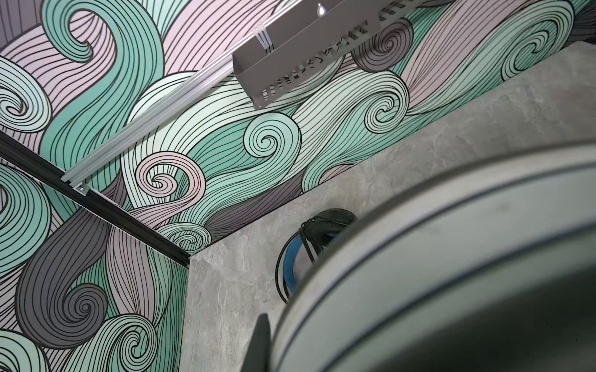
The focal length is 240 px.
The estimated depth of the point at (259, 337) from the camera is 8 centimetres.
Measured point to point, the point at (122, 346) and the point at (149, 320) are 9 centimetres apart.
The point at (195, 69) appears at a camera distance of 47 centimetres.
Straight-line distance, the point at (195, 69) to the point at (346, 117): 36 centimetres.
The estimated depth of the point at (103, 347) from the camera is 47 centimetres.
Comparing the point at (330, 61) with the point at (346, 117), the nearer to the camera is the point at (330, 61).
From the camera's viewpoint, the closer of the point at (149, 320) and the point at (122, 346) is the point at (122, 346).
